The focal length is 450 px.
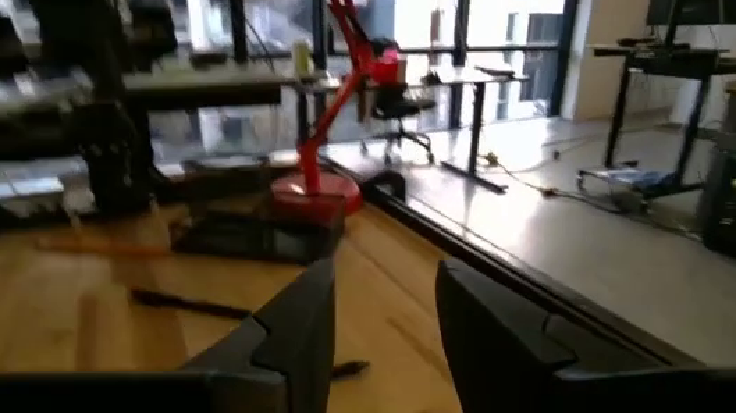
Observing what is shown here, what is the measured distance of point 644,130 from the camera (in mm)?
4428

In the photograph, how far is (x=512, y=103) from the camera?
488.0 centimetres

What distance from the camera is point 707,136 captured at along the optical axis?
139.22 inches

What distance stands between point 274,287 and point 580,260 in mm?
2272

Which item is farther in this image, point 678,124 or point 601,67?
point 601,67

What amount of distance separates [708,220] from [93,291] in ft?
9.976

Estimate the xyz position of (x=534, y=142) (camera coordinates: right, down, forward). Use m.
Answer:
(1.612, -0.621, 4.437)

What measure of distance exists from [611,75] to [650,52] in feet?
7.376

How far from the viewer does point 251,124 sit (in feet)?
10.773

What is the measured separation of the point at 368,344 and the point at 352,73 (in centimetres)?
49.5

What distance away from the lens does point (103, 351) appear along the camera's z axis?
38.5 centimetres

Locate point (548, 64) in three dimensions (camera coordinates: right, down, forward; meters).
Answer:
(1.995, -1.572, 5.047)

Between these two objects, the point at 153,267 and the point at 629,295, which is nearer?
the point at 153,267

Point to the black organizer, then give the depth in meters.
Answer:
(244, 238), 0.581 meters

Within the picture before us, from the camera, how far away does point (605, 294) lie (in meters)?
2.113

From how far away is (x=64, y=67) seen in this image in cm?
45.0

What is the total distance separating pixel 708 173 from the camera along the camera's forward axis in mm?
2559

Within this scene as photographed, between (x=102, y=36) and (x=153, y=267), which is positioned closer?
(x=102, y=36)
